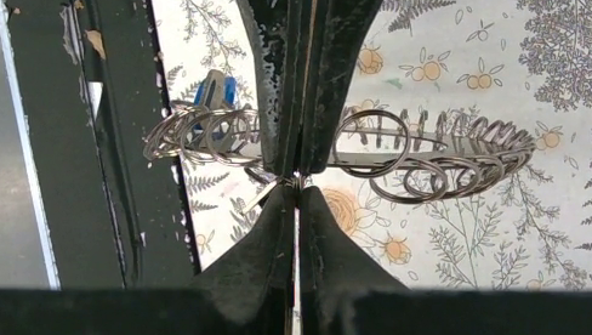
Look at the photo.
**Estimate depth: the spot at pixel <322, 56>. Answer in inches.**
4.1 in

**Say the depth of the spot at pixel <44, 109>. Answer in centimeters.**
41.8 cm

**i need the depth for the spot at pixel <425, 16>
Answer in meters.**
0.359 m

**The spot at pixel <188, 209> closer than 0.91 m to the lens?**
yes

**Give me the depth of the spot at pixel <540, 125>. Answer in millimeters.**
359 mm

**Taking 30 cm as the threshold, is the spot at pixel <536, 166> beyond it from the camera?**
yes

